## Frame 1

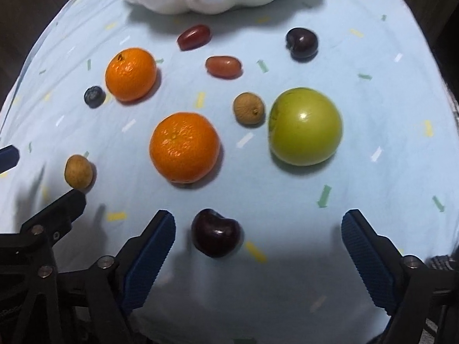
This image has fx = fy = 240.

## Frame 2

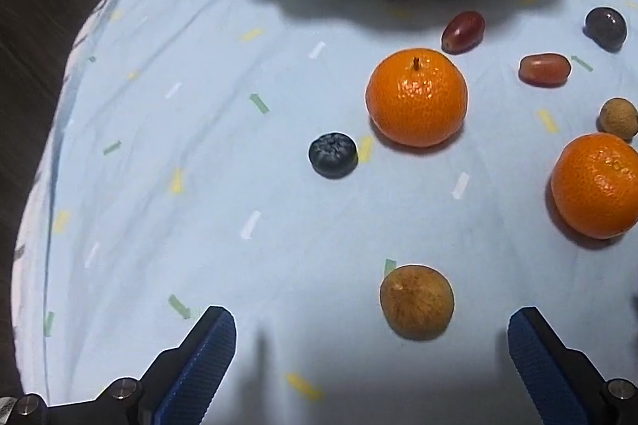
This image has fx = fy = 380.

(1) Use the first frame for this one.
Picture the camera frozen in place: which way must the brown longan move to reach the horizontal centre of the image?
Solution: right
